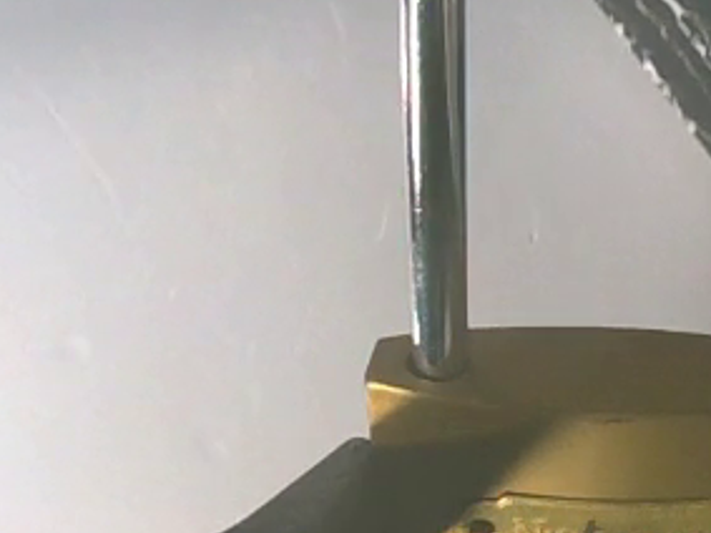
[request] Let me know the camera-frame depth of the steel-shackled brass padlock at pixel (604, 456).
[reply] 126 millimetres.
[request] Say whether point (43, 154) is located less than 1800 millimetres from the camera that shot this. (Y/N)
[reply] Y.
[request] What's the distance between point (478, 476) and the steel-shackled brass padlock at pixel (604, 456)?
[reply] 16 millimetres.
